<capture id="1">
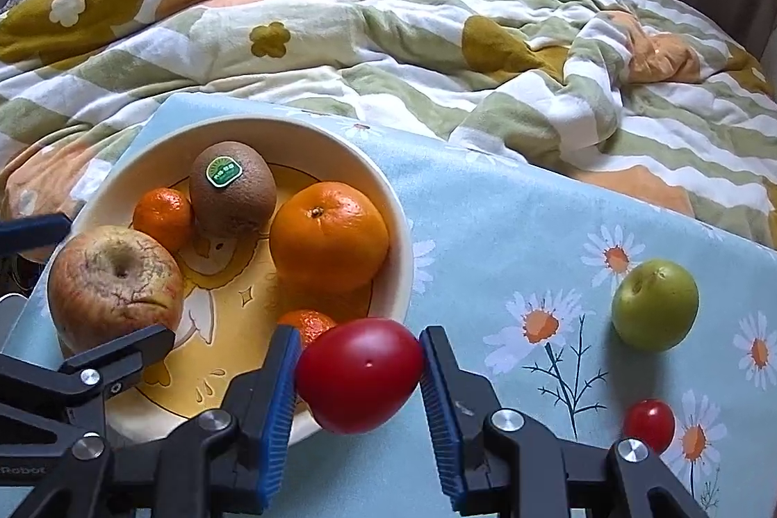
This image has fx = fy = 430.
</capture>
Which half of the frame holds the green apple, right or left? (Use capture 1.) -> right
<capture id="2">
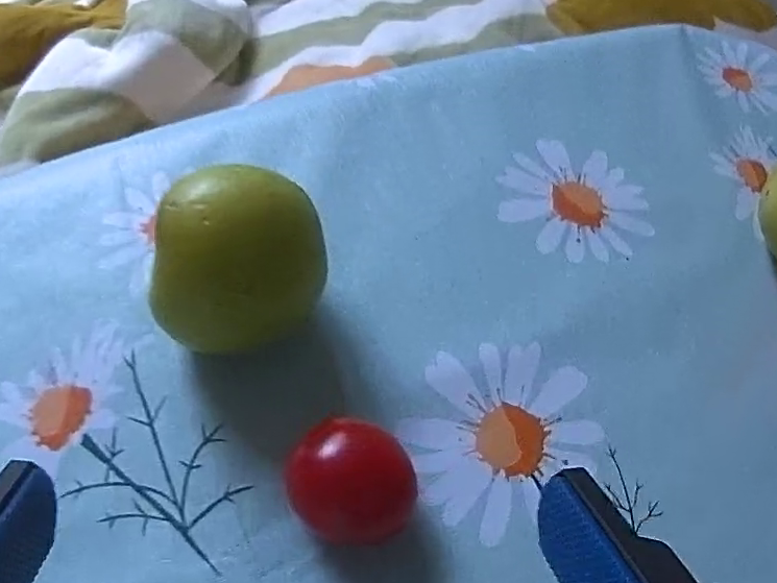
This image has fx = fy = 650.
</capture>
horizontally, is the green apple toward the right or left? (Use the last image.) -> left
